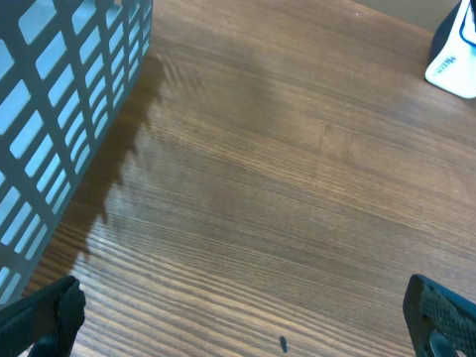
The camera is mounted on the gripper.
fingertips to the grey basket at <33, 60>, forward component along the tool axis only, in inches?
3.4 inches
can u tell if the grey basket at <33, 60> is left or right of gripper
Left
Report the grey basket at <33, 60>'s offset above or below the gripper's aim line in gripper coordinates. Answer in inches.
Up 2.2 inches
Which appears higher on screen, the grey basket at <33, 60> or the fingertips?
The grey basket at <33, 60>
